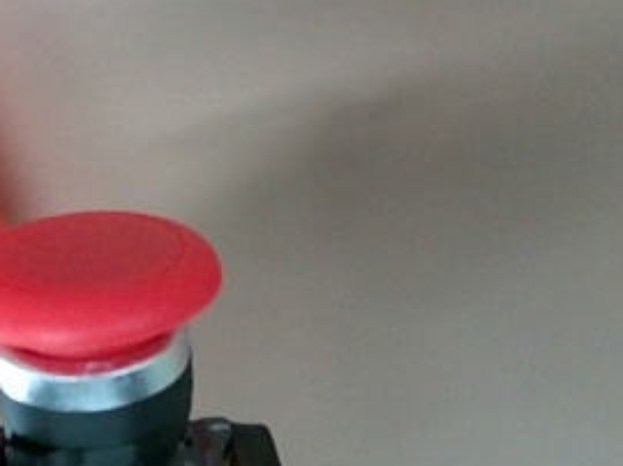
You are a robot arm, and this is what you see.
the red button near [86, 287] z distance from camera: 13 centimetres
camera-to-point at [386, 379] distance: 31 centimetres
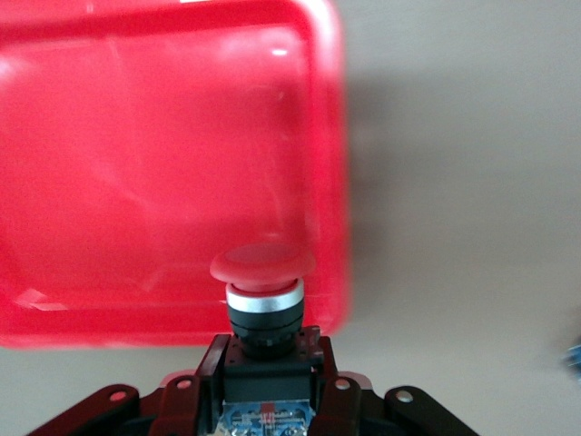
the red button near [264, 273] z distance from camera: 12 centimetres
camera-to-red tray near [135, 164] distance: 26 centimetres
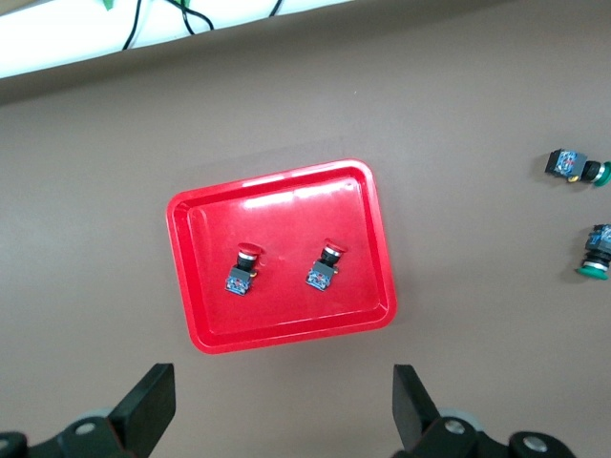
the red tray near [286, 206] z distance from camera: 60 centimetres
camera-to-point at [493, 50] distance: 56 centimetres
